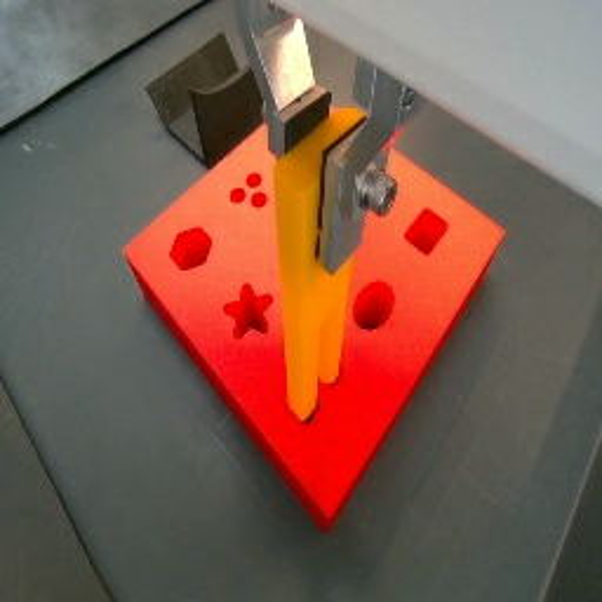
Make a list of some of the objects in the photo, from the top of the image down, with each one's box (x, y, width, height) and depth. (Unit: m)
dark metal bracket: [146, 33, 117, 134]; 0.377 m
red shape sorter board: [125, 127, 378, 402]; 0.300 m

